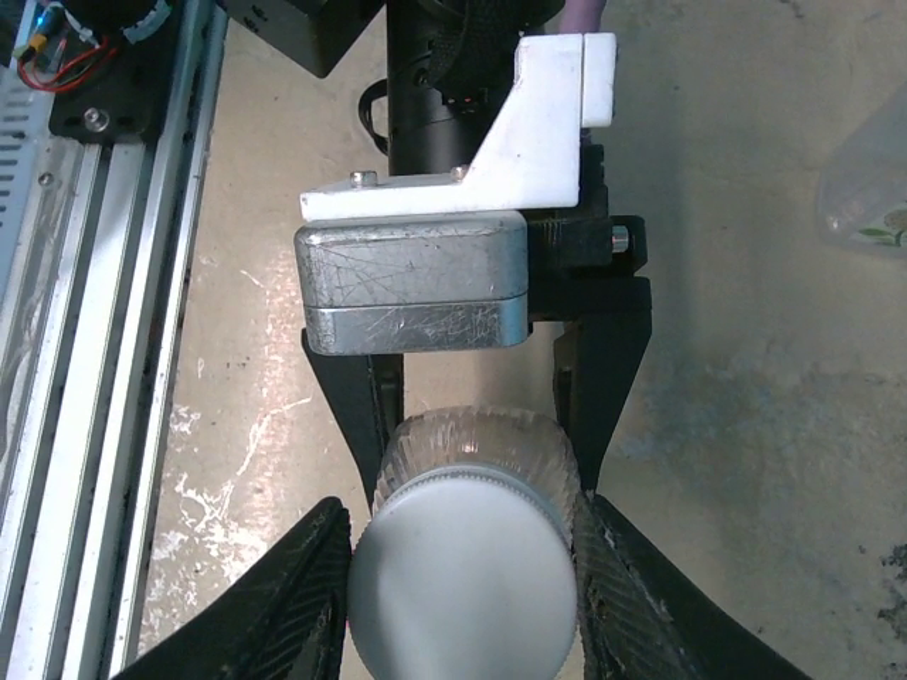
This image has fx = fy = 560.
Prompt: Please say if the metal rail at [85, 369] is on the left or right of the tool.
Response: Left.

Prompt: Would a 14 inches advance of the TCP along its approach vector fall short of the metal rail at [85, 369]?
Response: No.

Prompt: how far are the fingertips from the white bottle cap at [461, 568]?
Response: Approximately 0.8 centimeters.

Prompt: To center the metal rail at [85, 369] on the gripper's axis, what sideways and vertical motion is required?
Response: 21.9 centimeters left and 9.2 centimeters down.

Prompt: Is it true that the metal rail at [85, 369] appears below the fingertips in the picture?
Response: No.

